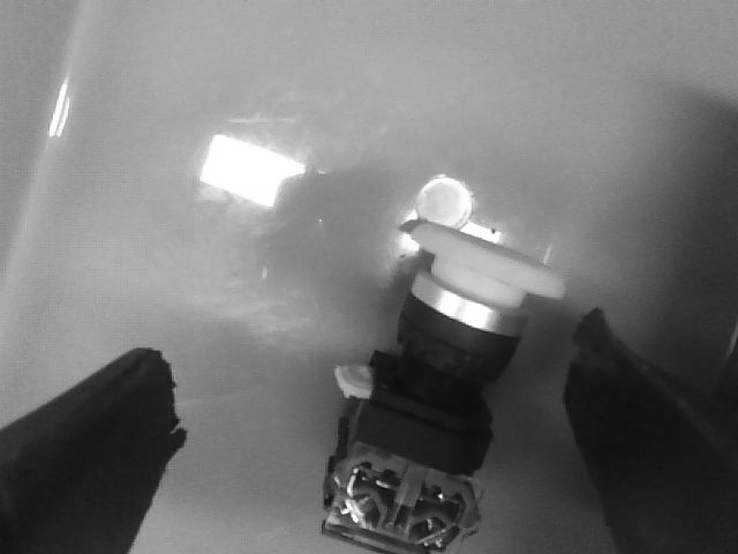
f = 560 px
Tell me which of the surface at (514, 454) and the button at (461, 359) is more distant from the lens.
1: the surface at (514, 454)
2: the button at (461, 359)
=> 1
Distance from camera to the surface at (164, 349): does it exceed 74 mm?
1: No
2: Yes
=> 2
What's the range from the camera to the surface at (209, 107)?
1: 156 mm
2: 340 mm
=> 1
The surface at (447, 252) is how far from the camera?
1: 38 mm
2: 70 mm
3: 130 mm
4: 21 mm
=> 3
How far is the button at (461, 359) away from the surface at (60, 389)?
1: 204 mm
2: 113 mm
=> 2
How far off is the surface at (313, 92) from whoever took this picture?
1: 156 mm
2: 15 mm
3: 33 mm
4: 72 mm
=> 1
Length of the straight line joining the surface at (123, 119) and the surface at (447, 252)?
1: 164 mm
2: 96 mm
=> 2
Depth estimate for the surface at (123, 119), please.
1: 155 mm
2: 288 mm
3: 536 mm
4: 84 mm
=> 1
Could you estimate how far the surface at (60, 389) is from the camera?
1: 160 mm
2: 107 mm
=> 1
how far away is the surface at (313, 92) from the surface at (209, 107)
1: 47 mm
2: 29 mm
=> 2
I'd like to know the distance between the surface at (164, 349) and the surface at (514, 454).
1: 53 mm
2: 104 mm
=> 2
